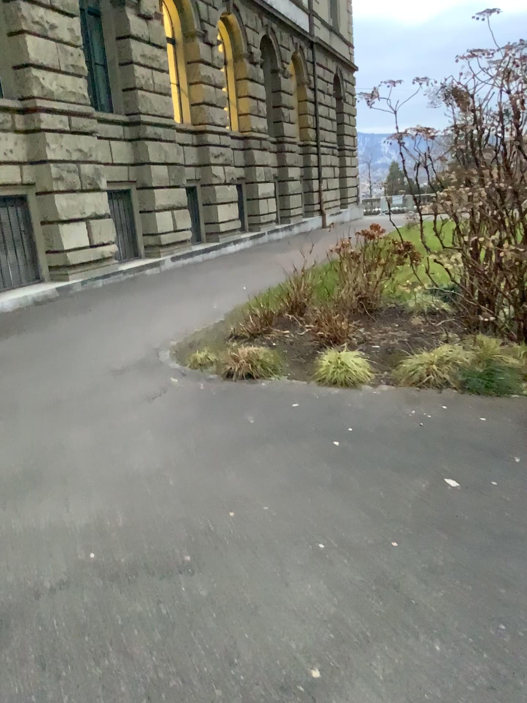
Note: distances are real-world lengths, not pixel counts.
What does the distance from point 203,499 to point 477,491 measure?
4.59 ft

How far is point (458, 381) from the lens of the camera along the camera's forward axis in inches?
173

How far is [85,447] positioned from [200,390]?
1186mm

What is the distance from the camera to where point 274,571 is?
2.44m

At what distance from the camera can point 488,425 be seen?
12.2 ft

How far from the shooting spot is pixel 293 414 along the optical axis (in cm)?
411

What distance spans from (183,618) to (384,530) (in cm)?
99

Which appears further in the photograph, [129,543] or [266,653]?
[129,543]

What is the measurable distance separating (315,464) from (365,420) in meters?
0.72

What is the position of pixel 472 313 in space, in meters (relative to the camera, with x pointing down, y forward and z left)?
(-0.24, 4.63, -1.66)

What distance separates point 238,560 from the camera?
2.53 m

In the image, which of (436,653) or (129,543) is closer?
(436,653)

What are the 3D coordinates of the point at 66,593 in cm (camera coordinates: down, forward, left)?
(102, 239, 80)

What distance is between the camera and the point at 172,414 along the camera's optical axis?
13.9ft

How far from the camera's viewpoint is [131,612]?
2.25 meters

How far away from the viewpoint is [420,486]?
304 centimetres

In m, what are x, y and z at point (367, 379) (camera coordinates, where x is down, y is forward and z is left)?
(0.28, 4.63, -0.84)

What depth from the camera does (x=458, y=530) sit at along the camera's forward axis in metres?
2.64

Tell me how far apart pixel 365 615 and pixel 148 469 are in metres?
1.66

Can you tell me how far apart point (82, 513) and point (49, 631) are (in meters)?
0.85
